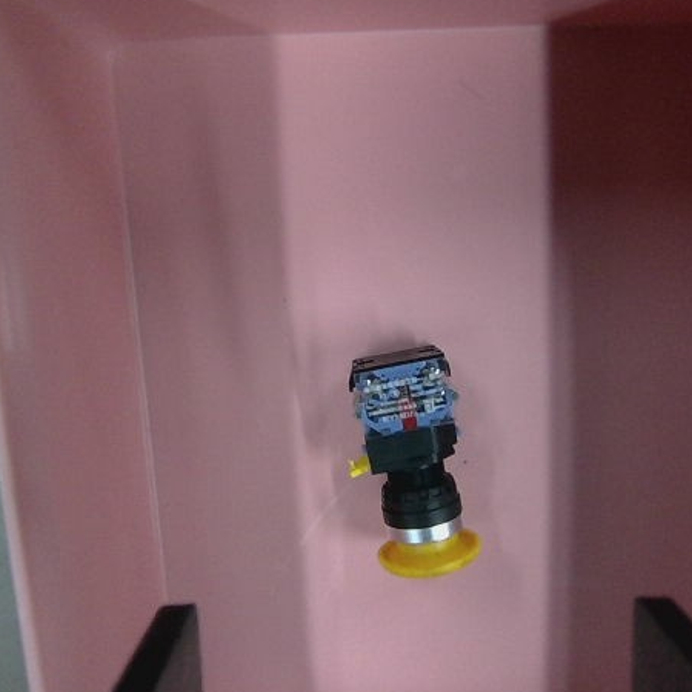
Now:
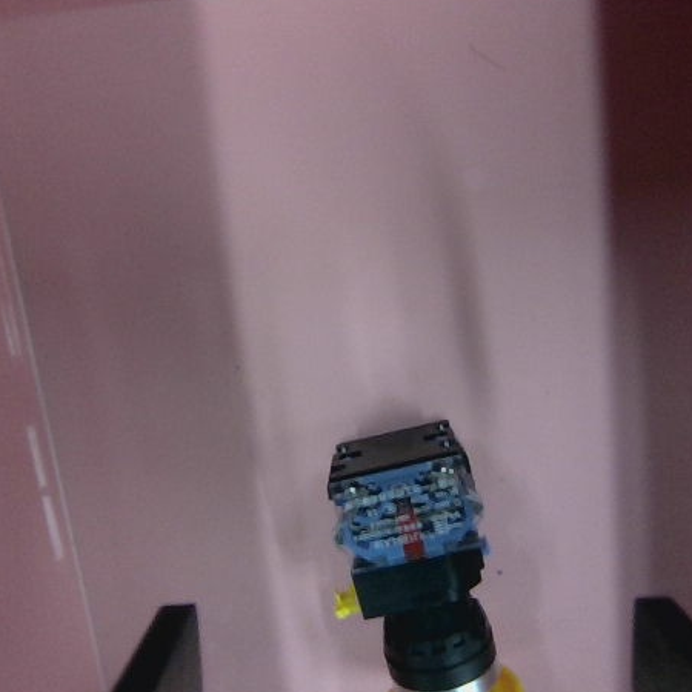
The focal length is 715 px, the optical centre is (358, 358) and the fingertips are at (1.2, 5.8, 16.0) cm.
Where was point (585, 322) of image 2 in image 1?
[532, 280]
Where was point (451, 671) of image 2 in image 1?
[431, 513]
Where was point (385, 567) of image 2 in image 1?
[389, 436]
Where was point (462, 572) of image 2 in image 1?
[442, 441]
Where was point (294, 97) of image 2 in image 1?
[338, 110]
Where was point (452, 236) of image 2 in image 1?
[443, 214]
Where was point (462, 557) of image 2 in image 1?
[442, 430]
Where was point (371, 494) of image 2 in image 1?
[382, 383]
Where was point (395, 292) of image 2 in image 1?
[401, 252]
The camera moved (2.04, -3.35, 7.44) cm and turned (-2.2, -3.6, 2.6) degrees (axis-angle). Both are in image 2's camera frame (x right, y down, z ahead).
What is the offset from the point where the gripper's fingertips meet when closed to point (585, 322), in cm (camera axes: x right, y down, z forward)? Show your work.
In image 1: (532, 280)
Lens distortion: small
With the camera's turn undone = (532, 280) rotated by (2.2, 3.6, -2.6) degrees = (577, 241)
Disparity in y = 241 - 322 = -81 px
Pixels from centre = 241 - 358 = -117 px
Depth = (focal length * move down - pixels from centre * move ahead) / disparity = (715 * (-3.35) - (-117) * 7.44) / (-81) = (-2395.25 - (-870.48)) / (-81) = -1524.77 / (-81) = 18.8 cm
Right of the camera = (x - centre x) * depth / focal length = (585 - 358) * 18.8 / 715 = 6.0 cm
Down from the camera = (y - centre y) * depth / focal length = (322 - 358) * 18.8 / 715 = -0.9 cm
From the fingertips = (right, down, depth) - fingertips = (6.0, -0.9, 18.8) - (1.2, 5.8, 16.0) = (4.8, -6.7, 2.8) cm
If I closed now, would that point be between the fingertips? no
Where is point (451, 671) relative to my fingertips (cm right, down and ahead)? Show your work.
In image 1: (431, 513)
Lens distortion: small
With the camera's turn undone = (431, 513) rotated by (2.2, 3.6, -2.6) degrees = (482, 481)
Disparity in y = 481 - 671 = -190 px
Pixels from centre = 481 - 358 = 123 px
Depth = (focal length * move down - pixels from centre * move ahead) / disparity = (715 * (-3.35) - 123 * 7.44) / (-190) = (-2395.25 - 915.12) / (-190) = -3310.37 / (-190) = 17.4 cm
Right of the camera = (x - centre x) * depth / focal length = (451 - 358) * 17.4 / 715 = 2.3 cm
Down from the camera = (y - centre y) * depth / focal length = (671 - 358) * 17.4 / 715 = 7.6 cm
From the fingertips = (right, down, depth) - fingertips = (2.3, 7.6, 17.4) - (1.2, 5.8, 16.0) = (1.1, 1.8, 1.4) cm
If I closed now, would that point be between the fingertips? no
